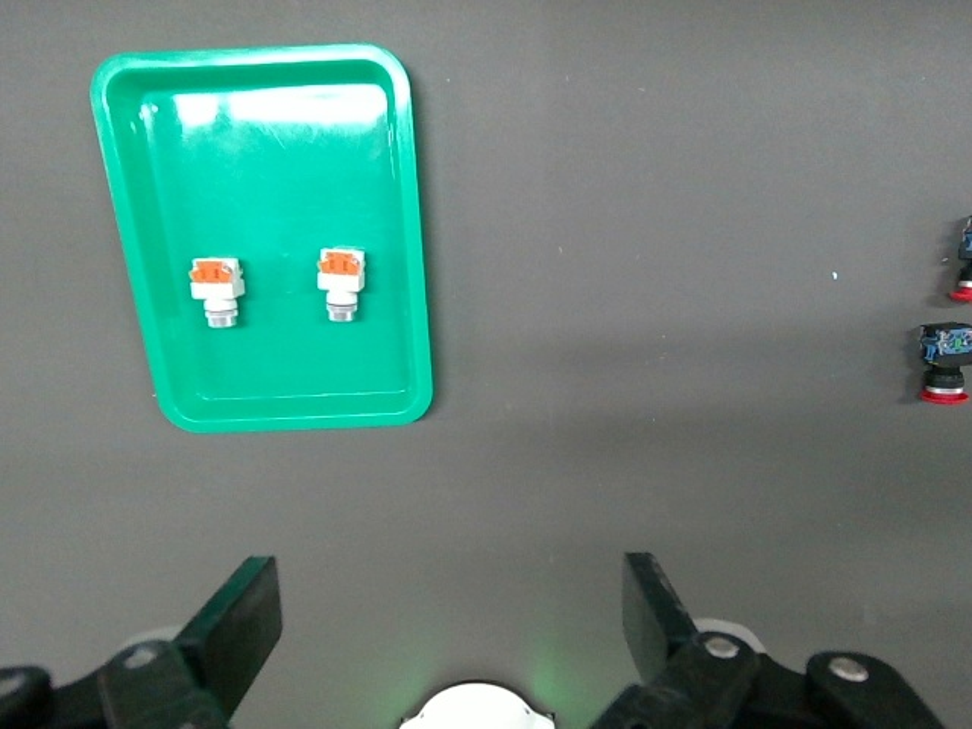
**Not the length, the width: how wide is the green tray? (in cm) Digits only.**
26.3

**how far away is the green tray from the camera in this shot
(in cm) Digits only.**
52.2

